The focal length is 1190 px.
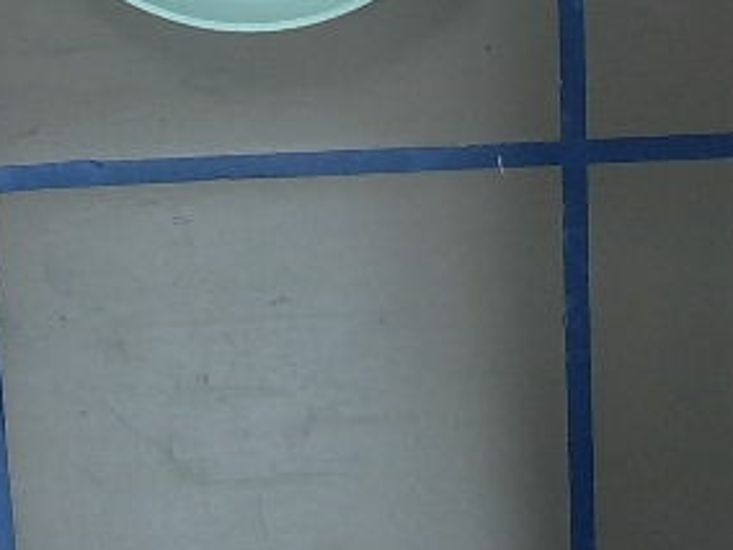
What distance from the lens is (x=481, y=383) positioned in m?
0.486

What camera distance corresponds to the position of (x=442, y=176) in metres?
0.475

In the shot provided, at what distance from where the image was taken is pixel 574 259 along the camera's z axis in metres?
0.477

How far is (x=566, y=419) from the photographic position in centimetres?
48.7

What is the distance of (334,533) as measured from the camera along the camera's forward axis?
498 millimetres

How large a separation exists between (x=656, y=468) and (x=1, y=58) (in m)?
0.312

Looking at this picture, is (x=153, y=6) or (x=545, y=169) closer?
(x=153, y=6)

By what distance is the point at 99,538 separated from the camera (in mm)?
503

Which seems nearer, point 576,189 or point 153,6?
point 153,6

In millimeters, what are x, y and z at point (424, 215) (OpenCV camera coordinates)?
(23, -24, 477)

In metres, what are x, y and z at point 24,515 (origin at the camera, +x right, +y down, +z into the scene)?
(-0.143, 0.100, 0.503)

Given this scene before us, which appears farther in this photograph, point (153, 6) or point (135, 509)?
point (135, 509)

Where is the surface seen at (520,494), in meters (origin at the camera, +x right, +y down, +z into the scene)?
(0.063, 0.090, 0.492)

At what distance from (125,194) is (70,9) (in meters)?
0.076

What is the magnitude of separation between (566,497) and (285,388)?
124 mm

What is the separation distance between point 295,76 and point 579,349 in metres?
0.158

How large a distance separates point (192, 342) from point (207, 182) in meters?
0.066

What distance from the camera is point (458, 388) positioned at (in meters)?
0.487

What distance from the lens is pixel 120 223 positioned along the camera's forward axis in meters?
0.483

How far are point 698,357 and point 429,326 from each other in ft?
0.356

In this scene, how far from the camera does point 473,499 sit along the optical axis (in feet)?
1.619
